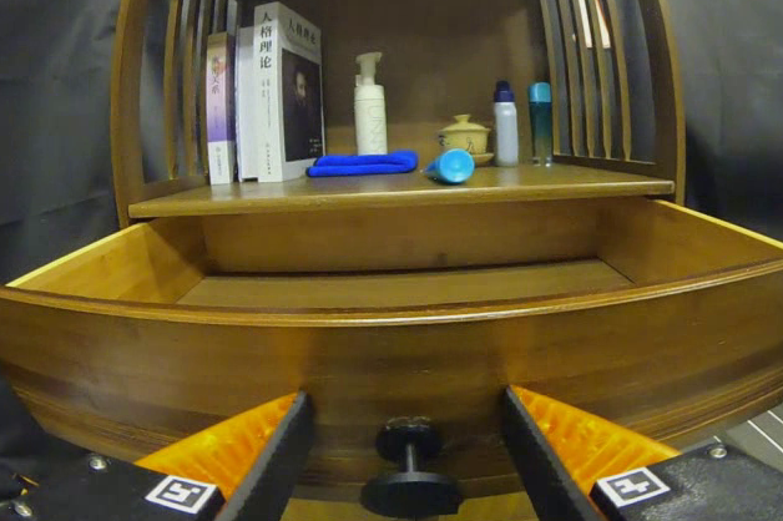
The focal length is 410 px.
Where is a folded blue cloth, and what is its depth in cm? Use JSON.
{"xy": [362, 162], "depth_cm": 52.3}
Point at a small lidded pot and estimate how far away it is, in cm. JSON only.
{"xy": [465, 135], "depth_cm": 54.1}
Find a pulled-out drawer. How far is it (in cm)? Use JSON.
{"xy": [400, 355], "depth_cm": 13.5}
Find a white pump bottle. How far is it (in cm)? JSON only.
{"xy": [370, 106], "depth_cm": 55.2}
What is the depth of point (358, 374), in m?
0.14
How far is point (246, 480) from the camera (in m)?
0.08
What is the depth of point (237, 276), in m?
0.47
